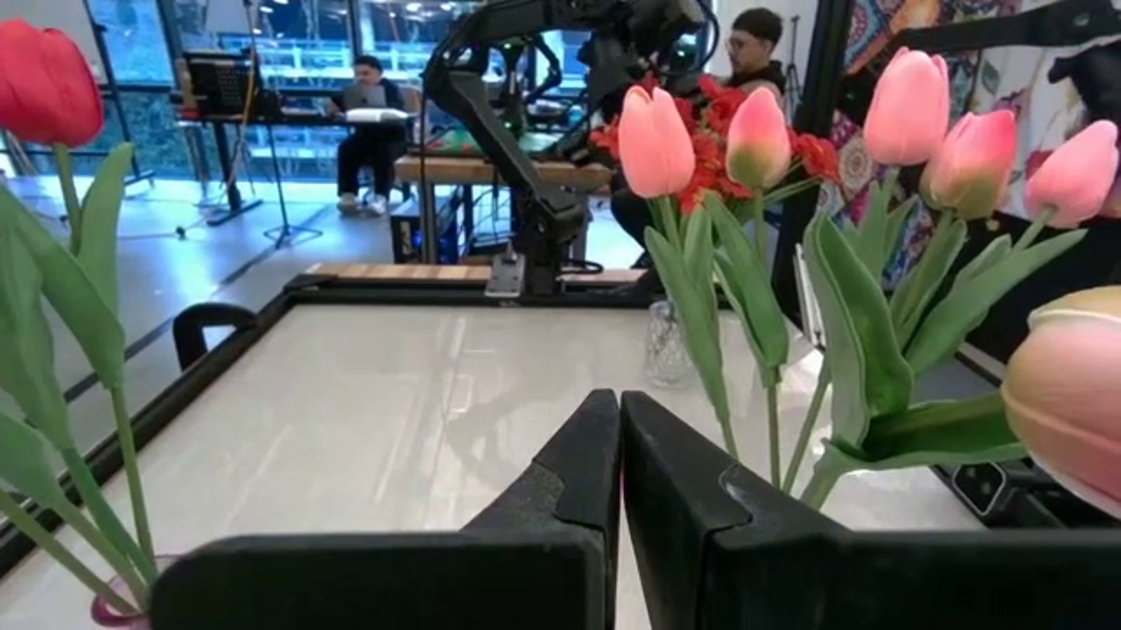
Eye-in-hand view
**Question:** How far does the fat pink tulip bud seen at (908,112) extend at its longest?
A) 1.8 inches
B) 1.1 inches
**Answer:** A

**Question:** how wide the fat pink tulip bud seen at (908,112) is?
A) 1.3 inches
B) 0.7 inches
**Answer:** A

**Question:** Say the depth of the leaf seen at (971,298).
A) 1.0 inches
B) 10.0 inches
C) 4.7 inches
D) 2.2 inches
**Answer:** B

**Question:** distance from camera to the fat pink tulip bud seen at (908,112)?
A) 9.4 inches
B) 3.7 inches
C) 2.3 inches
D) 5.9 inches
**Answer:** A

